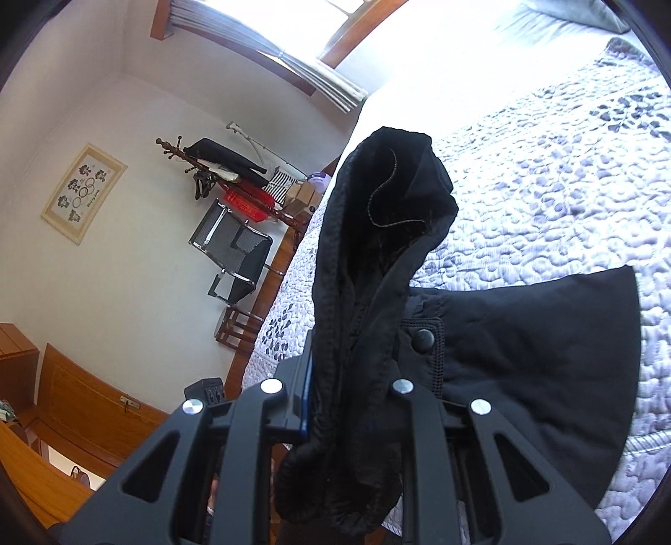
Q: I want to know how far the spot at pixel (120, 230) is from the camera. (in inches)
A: 70.1 in
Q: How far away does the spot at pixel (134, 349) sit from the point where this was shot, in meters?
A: 1.840 m
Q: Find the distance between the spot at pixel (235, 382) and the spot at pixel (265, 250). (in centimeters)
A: 147.1 cm
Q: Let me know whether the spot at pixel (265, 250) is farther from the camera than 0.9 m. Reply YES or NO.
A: YES
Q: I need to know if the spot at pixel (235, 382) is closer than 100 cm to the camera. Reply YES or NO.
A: NO
